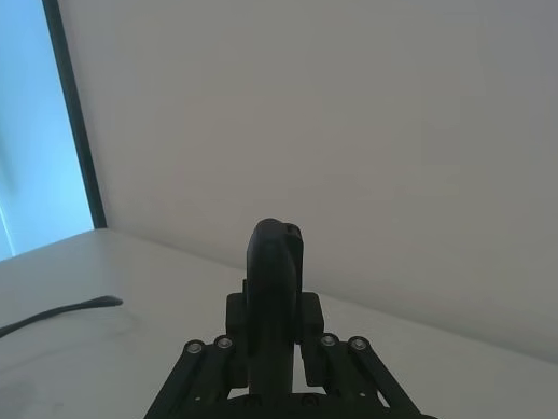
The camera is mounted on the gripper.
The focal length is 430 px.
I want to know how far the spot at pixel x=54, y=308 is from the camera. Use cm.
43.3 cm
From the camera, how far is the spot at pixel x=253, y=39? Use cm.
45.3 cm
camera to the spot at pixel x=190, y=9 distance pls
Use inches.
19.4 in
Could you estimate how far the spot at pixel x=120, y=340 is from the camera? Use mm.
389 mm
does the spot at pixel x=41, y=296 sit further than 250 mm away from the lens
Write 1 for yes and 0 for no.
1
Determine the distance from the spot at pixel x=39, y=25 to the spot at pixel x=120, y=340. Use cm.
71.3 cm
